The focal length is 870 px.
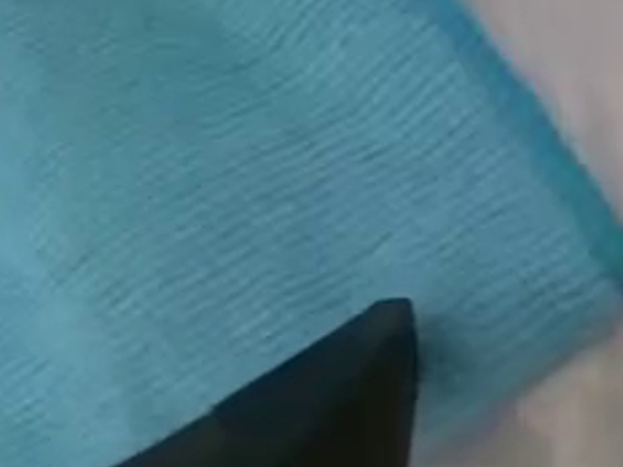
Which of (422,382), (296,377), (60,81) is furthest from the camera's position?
(60,81)

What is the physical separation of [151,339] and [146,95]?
37mm

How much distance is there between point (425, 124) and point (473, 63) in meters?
0.011

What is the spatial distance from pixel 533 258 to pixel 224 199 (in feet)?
0.151

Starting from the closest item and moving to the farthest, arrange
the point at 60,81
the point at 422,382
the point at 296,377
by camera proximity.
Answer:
the point at 296,377, the point at 422,382, the point at 60,81

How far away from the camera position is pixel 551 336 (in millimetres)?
114

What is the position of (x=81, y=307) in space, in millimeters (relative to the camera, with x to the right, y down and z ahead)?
(-32, 10, 138)

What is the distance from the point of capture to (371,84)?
128 millimetres

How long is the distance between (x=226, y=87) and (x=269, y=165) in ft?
0.047

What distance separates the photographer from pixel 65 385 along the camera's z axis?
137 mm

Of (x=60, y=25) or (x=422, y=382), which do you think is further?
(x=60, y=25)

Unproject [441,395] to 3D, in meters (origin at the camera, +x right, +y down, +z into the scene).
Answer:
(0.018, 0.022, 0.119)

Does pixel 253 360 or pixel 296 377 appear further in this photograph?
pixel 253 360

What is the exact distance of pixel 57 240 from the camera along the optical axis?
0.463 ft

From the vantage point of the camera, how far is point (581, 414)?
0.376 feet

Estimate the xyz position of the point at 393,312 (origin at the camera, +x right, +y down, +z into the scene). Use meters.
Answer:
(0.010, 0.010, 0.107)

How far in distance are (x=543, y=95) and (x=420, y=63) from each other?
0.019 m

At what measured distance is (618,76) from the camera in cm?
12.2

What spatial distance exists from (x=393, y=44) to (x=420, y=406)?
52 millimetres

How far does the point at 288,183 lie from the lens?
0.426 feet

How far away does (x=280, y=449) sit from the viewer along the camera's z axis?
7.3 cm

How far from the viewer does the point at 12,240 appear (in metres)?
0.144
